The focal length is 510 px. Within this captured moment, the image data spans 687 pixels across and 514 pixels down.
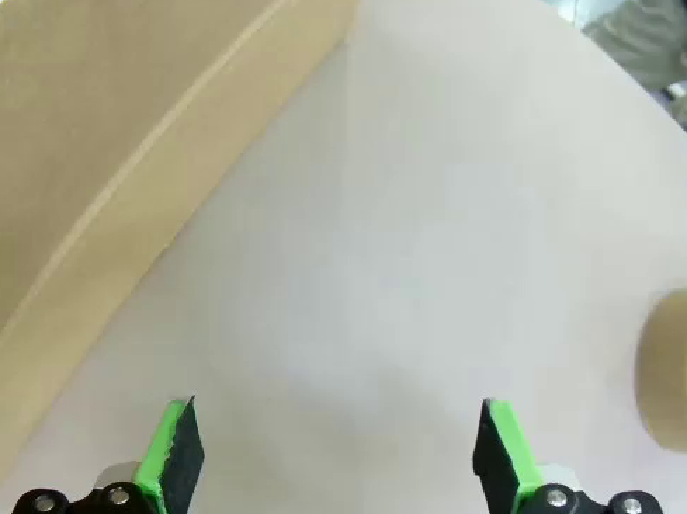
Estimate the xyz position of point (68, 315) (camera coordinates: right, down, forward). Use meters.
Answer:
(-0.108, 0.023, 0.180)

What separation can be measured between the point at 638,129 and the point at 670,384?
17.8 centimetres

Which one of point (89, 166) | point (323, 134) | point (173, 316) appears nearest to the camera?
point (89, 166)

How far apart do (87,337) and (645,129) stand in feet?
1.25

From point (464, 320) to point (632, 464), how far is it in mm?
156

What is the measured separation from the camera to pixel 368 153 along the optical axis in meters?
0.28

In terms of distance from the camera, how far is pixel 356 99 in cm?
28.3

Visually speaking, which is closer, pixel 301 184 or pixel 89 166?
pixel 89 166

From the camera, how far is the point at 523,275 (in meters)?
0.28

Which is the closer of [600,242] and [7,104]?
[7,104]

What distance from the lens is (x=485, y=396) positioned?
26.4 centimetres

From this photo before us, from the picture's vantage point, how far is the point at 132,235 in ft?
0.63

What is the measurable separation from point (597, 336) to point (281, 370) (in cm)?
18.9

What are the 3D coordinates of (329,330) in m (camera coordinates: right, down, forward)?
(-0.007, 0.037, 0.256)

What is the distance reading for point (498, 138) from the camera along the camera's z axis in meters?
0.29

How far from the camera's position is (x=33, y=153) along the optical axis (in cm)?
10.5

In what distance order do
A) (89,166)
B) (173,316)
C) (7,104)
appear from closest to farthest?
(7,104), (89,166), (173,316)

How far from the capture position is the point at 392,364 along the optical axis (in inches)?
10.19

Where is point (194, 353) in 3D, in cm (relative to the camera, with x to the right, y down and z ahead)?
(-7.4, 4.8, 24.2)

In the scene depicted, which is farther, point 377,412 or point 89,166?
point 377,412

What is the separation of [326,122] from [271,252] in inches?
3.12

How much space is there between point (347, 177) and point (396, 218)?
34 millimetres

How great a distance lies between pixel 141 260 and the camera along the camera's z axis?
0.729 feet
